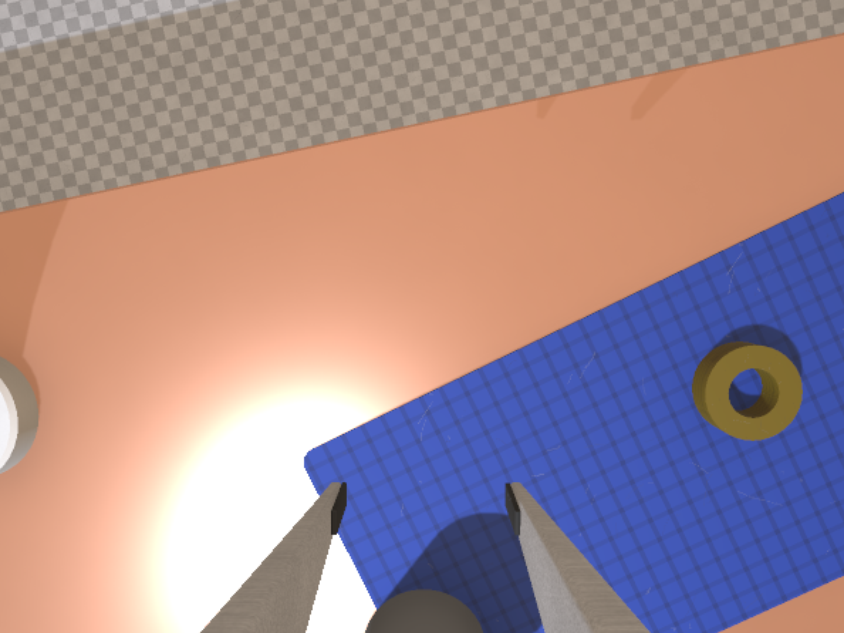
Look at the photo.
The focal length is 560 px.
Question: Where does the spot at column 418, row 535 lie vertically with respect to the gripper's line of approach, according to the wrist camera? A rough figure will do.
Answer: down 0.12 meters

Question: How far is it, along the gripper's heading, from the fingertips to the roll of tape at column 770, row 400? A rough figure will do.
Answer: 0.20 meters

Question: What direction, left or right, puts the gripper in line with the roll of tape?
Answer: right

Question: Which way must you shift to be aligned with the spot at column 819, row 565: left or right?
Answer: right

